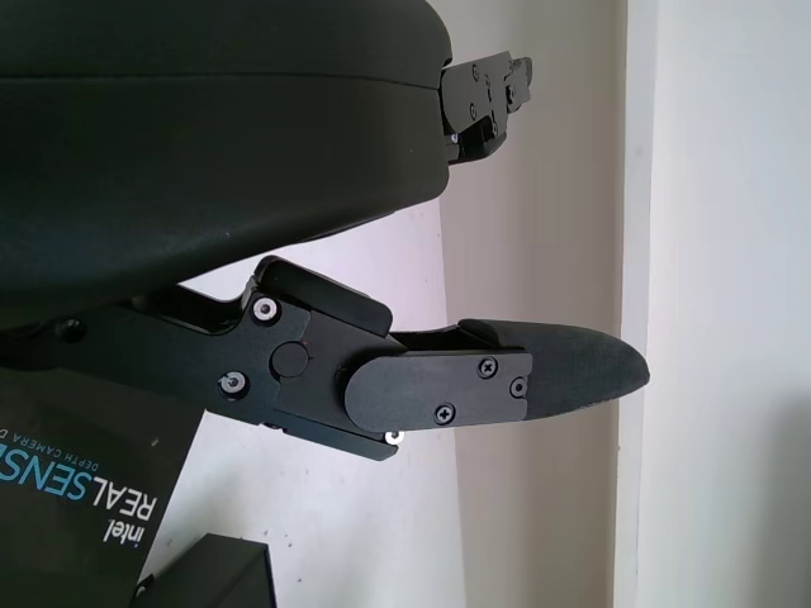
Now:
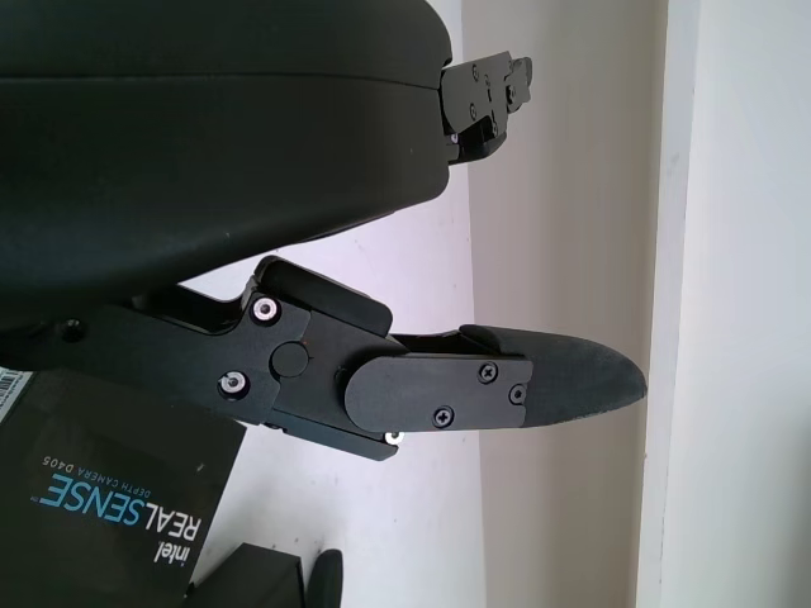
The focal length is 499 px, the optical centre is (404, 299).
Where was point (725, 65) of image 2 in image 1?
[685, 60]
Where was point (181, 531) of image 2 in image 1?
[134, 509]
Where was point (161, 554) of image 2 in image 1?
[111, 533]
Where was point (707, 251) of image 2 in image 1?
[673, 242]
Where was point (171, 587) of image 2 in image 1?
[123, 572]
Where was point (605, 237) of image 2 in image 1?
[574, 230]
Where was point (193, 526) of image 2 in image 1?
[147, 505]
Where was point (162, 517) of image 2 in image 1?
[113, 493]
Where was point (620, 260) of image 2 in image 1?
[589, 252]
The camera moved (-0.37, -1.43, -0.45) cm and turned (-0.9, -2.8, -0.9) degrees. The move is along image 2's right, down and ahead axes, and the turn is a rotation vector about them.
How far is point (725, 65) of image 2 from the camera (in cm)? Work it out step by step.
Match in image 1: (685, 60)
Lens distortion: small
Without the rotation = (685, 60) rotated by (0.9, 2.8, 0.9) degrees = (724, 48)
Disparity in y = 48 − 65 = -17 px
Pixels from centre = 48 − 299 = -251 px
Depth = (focal length × move down − pixels from centre × move ahead) ÷ disparity = (499 × (-1.43) − (-251) × (-0.45)) ÷ (-17) = (-713.57 − 112.95) ÷ (-17) = -826.52 ÷ (-17) = 48.6 cm
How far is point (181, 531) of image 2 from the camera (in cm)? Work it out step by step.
Match in image 1: (134, 509)
Lens distortion: small
Without the rotation = (134, 509) rotated by (0.9, 2.8, 0.9) degrees = (163, 491)
Disparity in y = 491 − 531 = -40 px
Pixels from centre = 491 − 299 = 192 px
Depth = (focal length × move down − pixels from centre × move ahead) ÷ disparity = (499 × (-1.43) − 192 × (-0.45)) ÷ (-40) = (-713.57 − (-86.4)) ÷ (-40) = -627.17 ÷ (-40) = 15.7 cm
